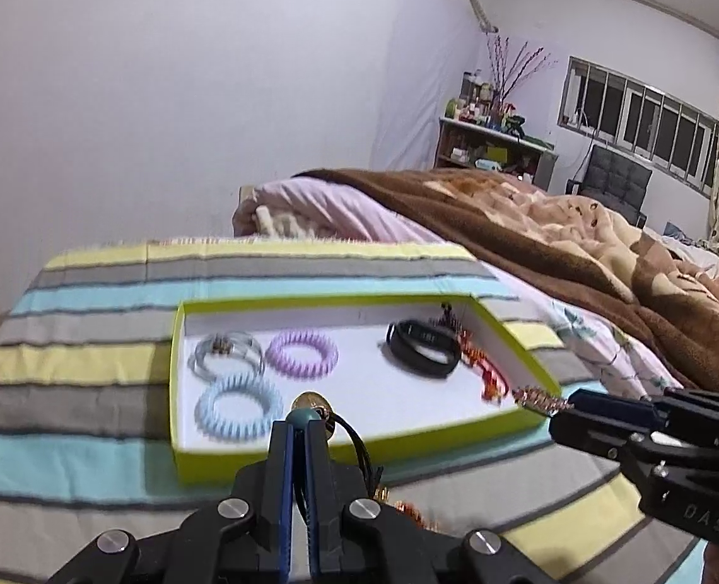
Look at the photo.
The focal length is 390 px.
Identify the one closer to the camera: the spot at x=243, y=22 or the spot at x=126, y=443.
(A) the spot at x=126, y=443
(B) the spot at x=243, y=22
A
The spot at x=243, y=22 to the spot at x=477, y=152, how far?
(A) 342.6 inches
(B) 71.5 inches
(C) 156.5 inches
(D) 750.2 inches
B
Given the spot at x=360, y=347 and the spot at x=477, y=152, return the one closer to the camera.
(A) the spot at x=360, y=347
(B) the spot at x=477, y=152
A
